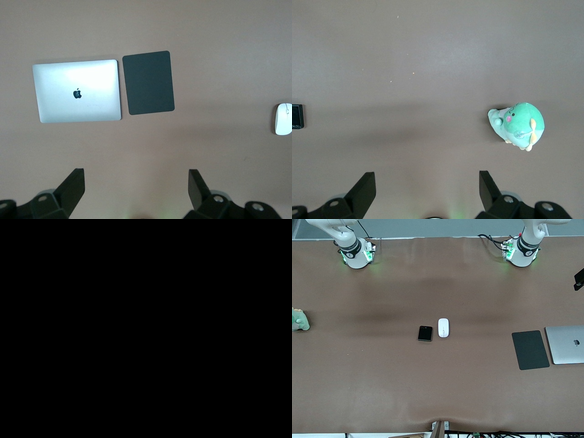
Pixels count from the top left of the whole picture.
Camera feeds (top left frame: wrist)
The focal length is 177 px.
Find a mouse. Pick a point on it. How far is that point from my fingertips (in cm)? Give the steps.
Where the fingertips would meet: at (136, 178), depth ≈ 16.4 cm
Mouse: at (282, 118), depth ≈ 59.9 cm
Forward = object depth − fingertip depth = 59.9 − 16.4 = 43.5 cm
Right of the fingertips ≈ 47.4 cm
Down from the fingertips ≈ -3.7 cm
Total distance = √(forward² + right² + down²) = √(43.5² + 47.4² + (-3.7)²) = 64.4 cm
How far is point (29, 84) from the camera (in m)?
0.64
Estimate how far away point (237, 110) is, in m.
0.62
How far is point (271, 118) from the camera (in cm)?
62.5
